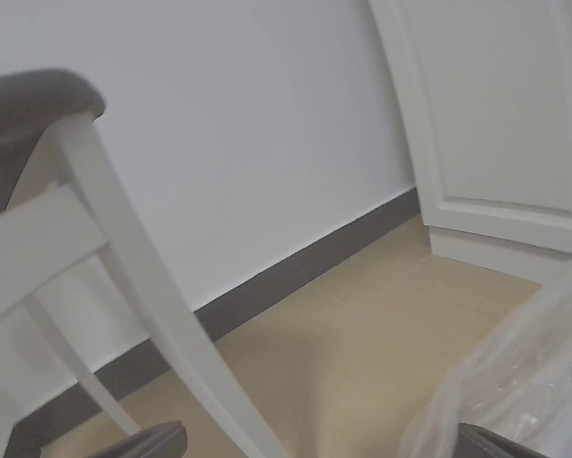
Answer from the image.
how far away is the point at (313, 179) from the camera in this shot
The camera is 72.6cm from the point at (313, 179).
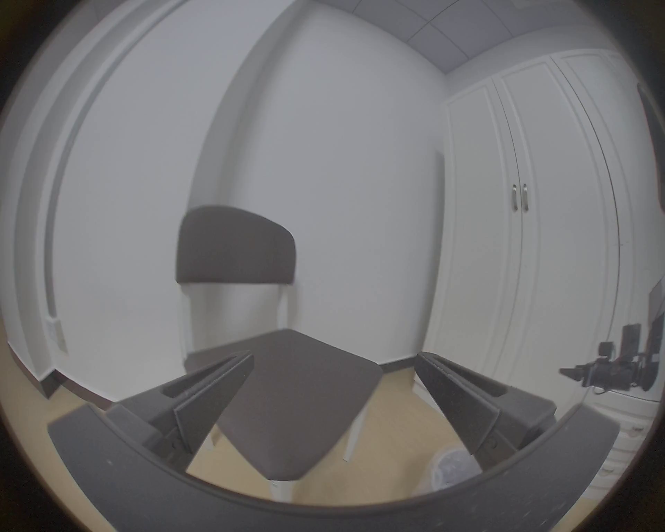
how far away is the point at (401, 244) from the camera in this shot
The camera is 99.2cm from the point at (401, 244).
